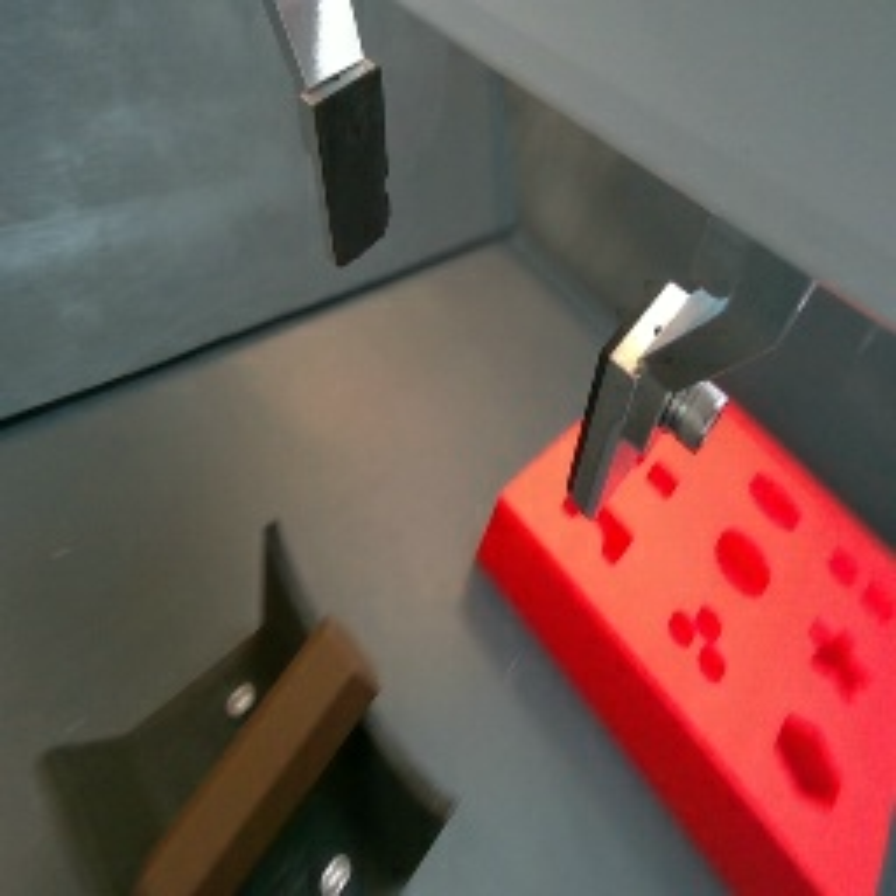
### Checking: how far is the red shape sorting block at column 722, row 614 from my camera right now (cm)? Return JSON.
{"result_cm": 32.3}

